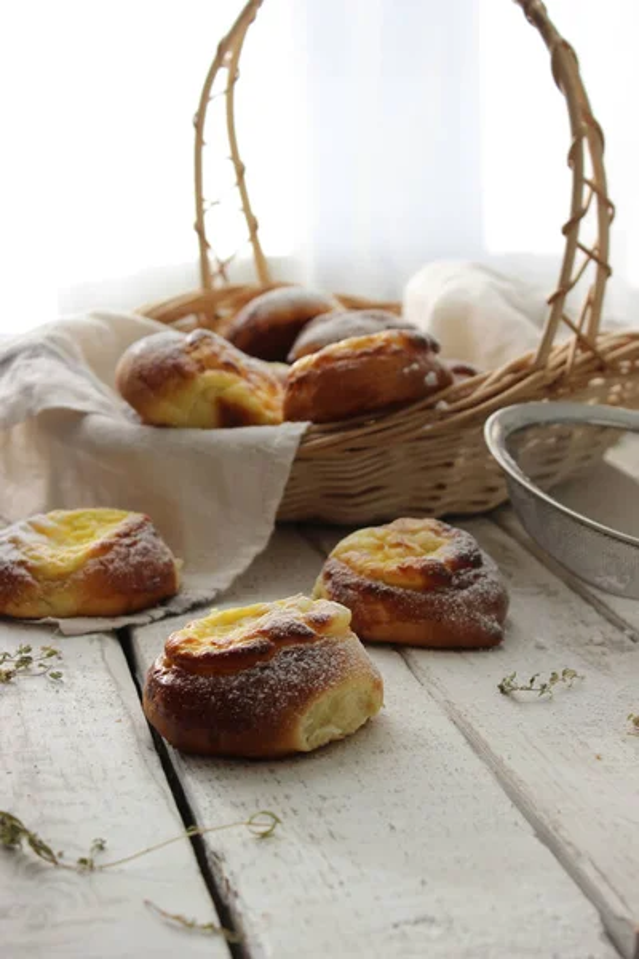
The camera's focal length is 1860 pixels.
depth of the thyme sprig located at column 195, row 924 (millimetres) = 628
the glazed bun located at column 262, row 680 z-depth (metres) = 0.727
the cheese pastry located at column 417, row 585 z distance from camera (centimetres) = 82.5
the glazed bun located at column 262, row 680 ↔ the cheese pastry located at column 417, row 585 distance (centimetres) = 12.2
